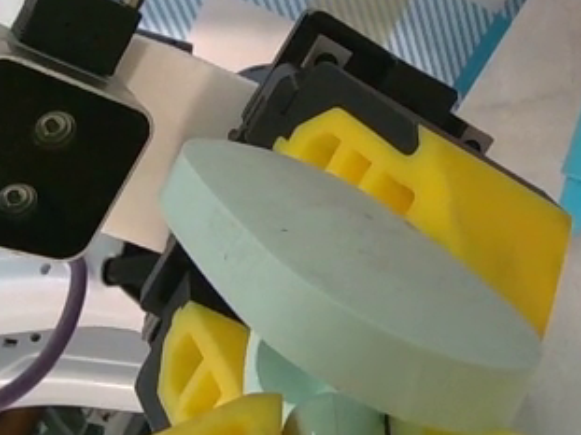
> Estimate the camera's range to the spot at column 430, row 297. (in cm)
~8.5 cm
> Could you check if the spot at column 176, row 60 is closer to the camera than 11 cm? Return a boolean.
false
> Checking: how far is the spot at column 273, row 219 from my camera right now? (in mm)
~87 mm
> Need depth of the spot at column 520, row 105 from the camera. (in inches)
~23.2 in
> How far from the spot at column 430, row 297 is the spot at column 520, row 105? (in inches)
~21.3 in
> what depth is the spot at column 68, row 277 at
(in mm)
~339 mm
